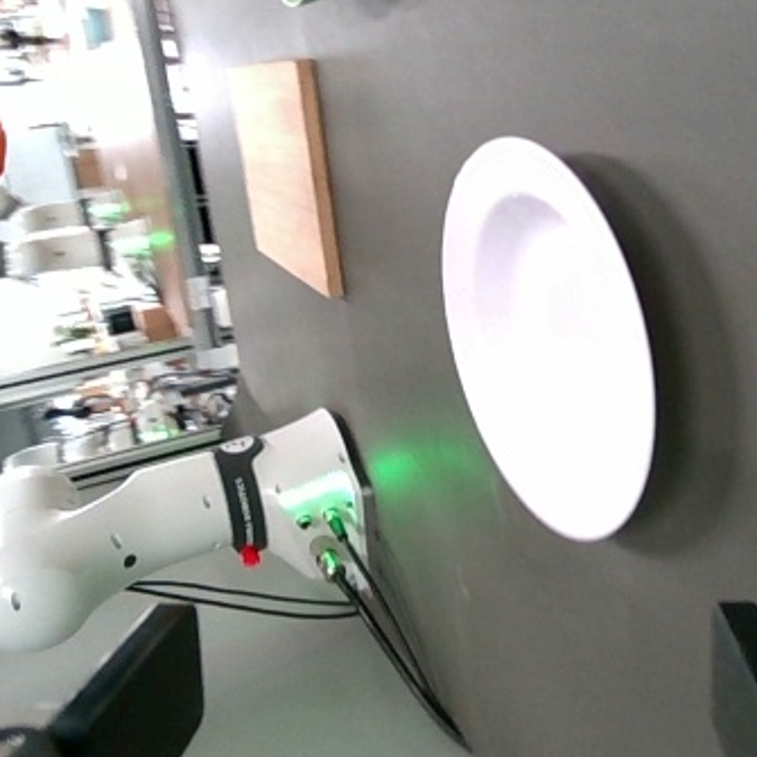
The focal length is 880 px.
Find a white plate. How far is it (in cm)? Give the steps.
Location: (543, 308)
Edge pixels: (499, 141), (598, 538)
Apparent size = √((598 − 499)² + (538 − 141)²) = 409 px
Physical size ≈ 21.3 cm
Depth = focal length × physical size ÷ apparent size = 880 × 21.3 ÷ 409 = 45.8 cm
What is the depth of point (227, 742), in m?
0.860
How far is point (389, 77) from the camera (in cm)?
66.4
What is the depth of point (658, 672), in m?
0.493
